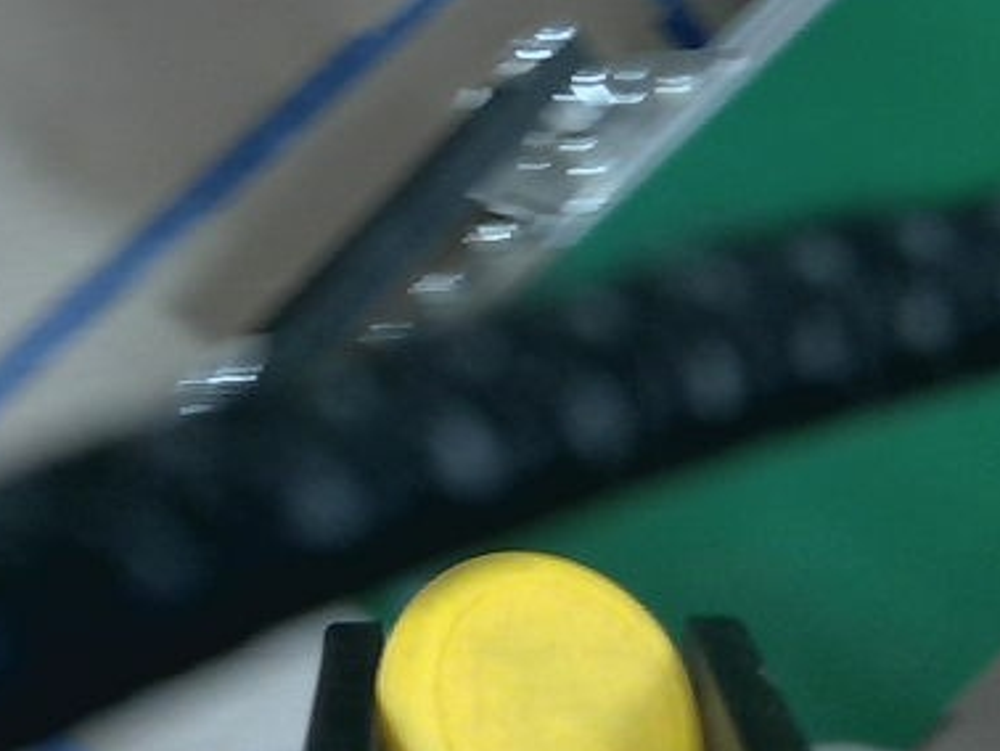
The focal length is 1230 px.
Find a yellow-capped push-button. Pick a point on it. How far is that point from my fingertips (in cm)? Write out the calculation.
Where the fingertips would meet: at (531, 695), depth ≈ 16.0 cm
Yellow-capped push-button: at (543, 747), depth ≈ 13.8 cm
Ahead = object depth - fingertip depth = 13.8 - 16.0 = -2.2 cm
Right of the fingertips ≈ 0.0 cm
Down from the fingertips ≈ -0.2 cm
Distance = sqrt(ahead^2 + right^2 + down^2) = sqrt((-2.2)^2 + 0.0^2 + (-0.2)^2) = 2.2 cm
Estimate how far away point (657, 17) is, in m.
0.318
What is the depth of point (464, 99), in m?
0.308
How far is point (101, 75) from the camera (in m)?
0.288
